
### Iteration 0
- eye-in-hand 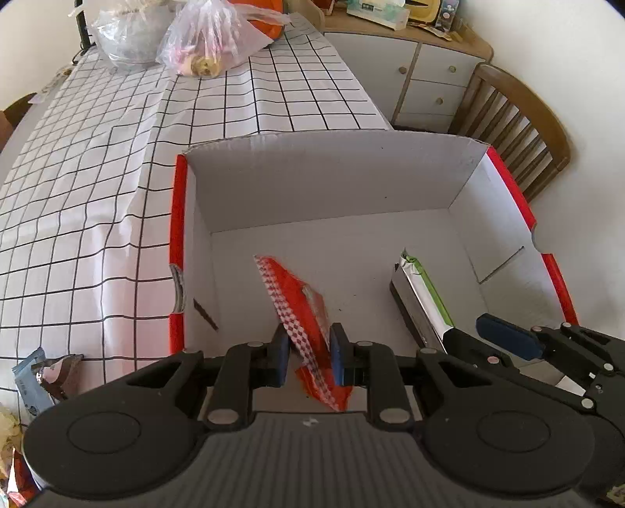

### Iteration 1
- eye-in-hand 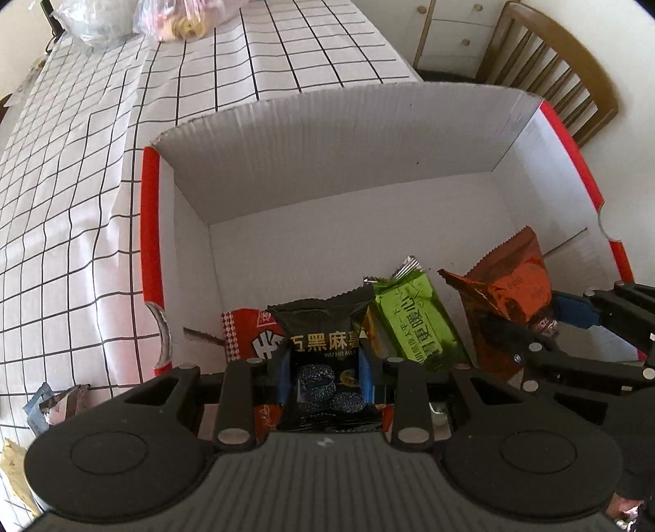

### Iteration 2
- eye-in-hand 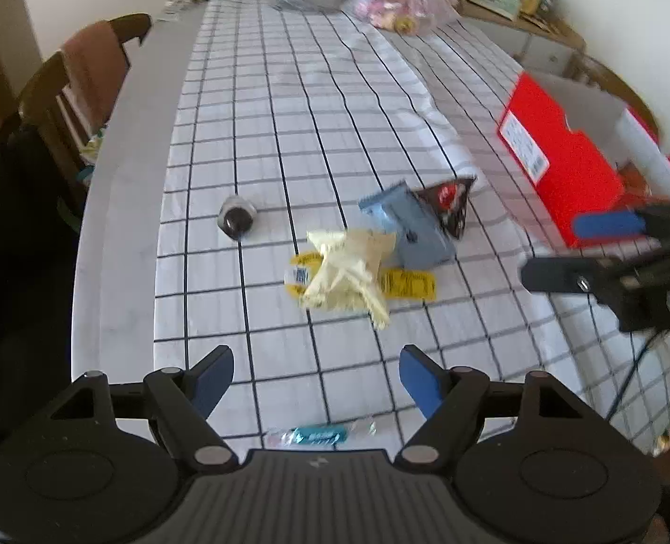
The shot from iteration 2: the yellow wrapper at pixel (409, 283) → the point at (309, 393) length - 11.7cm

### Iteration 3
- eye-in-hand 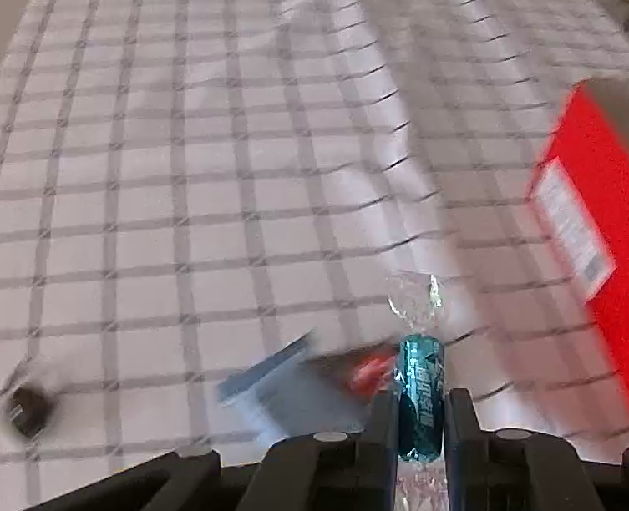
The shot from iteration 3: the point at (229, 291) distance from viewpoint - 37.8cm
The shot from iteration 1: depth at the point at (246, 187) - 20.8cm

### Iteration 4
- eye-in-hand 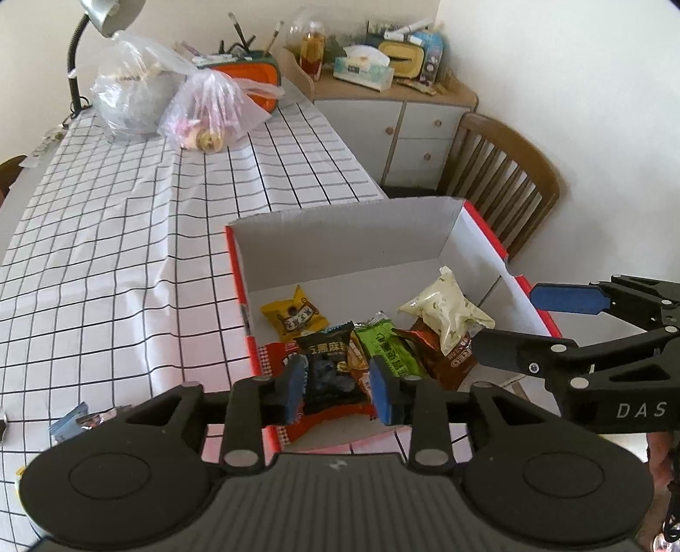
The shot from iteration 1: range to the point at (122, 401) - 6.4cm
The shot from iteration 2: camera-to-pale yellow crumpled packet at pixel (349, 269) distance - 23.4cm

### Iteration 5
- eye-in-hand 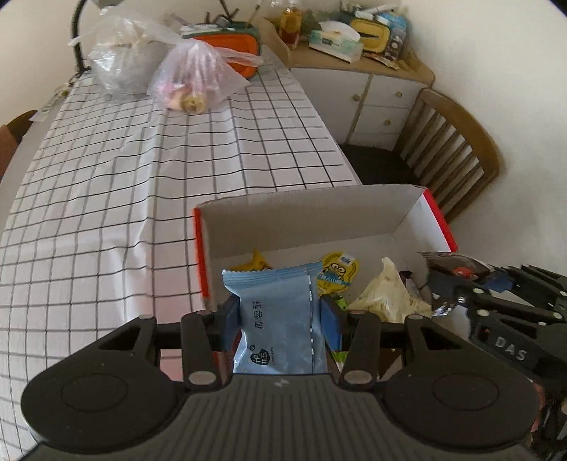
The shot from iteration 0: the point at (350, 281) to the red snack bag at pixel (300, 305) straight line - 13.1cm
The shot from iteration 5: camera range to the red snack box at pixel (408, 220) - 34.4cm
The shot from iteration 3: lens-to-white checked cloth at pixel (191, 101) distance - 48.8cm
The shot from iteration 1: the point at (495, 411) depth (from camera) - 6.2cm
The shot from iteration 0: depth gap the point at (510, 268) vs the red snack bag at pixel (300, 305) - 8.0cm
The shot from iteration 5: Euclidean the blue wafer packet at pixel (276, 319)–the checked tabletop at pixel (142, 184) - 34.8cm
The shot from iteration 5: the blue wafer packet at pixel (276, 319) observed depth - 13.6cm
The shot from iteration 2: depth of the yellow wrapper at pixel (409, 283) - 28.0cm
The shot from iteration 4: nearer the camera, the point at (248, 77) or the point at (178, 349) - the point at (178, 349)
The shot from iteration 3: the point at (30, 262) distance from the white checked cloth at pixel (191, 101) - 18.9cm
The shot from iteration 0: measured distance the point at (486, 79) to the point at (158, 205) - 96.5cm
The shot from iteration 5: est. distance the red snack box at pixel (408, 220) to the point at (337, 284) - 14.2cm
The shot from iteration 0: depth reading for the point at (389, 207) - 29.9cm
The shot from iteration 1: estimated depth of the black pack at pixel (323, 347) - 13.5cm
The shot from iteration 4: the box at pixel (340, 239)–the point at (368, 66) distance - 71.3cm
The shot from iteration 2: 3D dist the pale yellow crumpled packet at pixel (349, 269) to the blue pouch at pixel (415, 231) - 9.6cm
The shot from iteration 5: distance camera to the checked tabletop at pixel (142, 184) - 37.5cm
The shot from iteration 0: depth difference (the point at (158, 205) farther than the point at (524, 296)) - 8.2cm
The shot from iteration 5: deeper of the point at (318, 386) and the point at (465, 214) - the point at (465, 214)
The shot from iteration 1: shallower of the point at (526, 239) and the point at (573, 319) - the point at (573, 319)
